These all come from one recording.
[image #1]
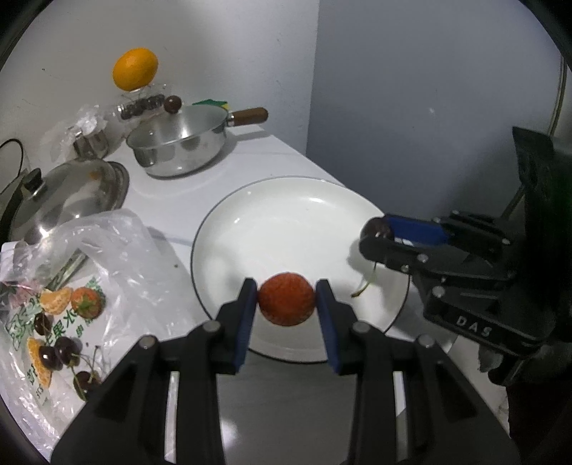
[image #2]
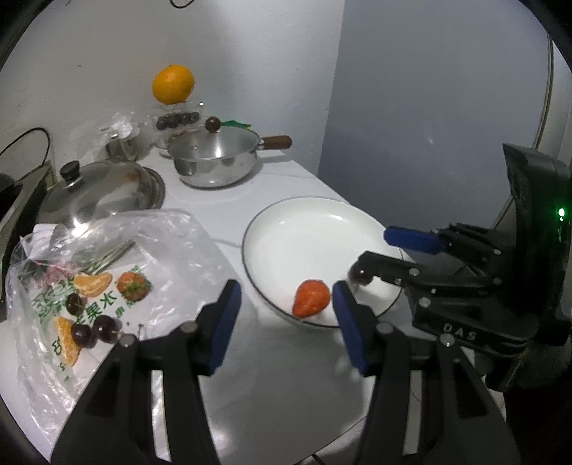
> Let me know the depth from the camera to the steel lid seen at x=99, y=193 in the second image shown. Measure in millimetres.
Maybe 239 millimetres.
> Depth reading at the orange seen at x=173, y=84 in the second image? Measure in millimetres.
Looks like 323 millimetres.
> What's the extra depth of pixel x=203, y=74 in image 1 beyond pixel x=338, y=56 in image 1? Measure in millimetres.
I'd say 115 millimetres.
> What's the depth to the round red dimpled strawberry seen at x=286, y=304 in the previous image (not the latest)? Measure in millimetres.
It's roughly 106 millimetres from the lens.
